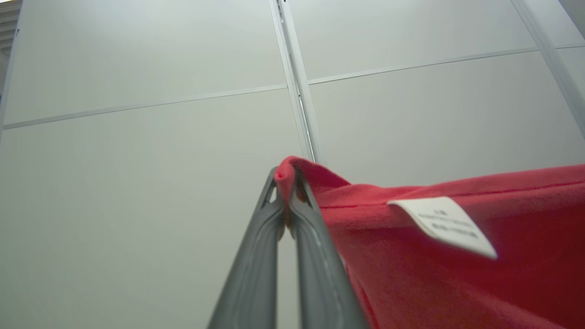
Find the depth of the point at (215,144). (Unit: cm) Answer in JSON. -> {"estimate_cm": 57.0}
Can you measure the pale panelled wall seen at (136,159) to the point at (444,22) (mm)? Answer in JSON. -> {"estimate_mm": 981}
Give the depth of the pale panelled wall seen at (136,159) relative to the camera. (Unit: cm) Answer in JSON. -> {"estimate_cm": 54.5}
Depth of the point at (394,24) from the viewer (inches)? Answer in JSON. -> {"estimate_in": 26.6}
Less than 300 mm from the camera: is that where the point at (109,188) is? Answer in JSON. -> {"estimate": false}
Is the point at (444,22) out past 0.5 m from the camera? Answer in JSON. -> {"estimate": true}
